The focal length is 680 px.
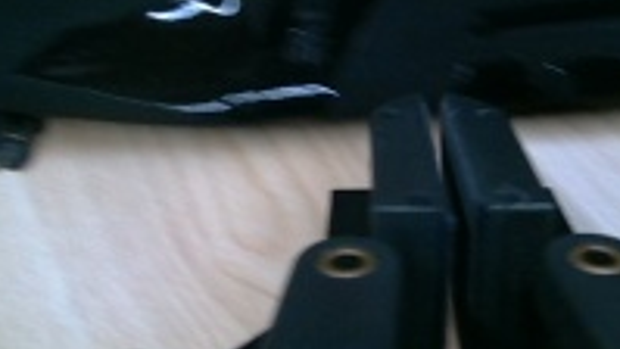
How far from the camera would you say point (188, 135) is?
138 millimetres

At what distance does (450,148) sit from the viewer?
0.086 meters

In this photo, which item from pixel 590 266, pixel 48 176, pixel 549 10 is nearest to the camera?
pixel 590 266

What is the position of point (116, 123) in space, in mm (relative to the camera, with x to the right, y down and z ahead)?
(-39, -11, 143)

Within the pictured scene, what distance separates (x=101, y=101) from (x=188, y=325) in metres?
0.046

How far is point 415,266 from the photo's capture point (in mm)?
73

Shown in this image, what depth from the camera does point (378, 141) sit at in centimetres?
8.6

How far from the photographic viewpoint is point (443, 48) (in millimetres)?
122

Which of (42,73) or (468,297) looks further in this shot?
(42,73)

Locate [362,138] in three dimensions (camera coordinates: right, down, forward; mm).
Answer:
(11, -7, 130)

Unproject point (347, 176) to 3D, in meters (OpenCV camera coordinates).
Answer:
(0.007, 0.000, 0.127)

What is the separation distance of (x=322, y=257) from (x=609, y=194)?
0.229 feet

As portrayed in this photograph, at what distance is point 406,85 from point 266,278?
43mm

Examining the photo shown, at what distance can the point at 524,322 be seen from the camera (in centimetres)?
7.3

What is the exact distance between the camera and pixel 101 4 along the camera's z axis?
138 mm

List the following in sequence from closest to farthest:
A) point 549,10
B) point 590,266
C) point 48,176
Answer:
point 590,266 < point 549,10 < point 48,176

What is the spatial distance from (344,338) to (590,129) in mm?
83

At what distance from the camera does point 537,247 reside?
71 mm

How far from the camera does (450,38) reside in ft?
0.400

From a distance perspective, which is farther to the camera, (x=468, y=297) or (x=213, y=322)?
(x=213, y=322)

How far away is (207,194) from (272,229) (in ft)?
0.049

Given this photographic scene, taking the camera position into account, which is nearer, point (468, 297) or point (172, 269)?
point (468, 297)
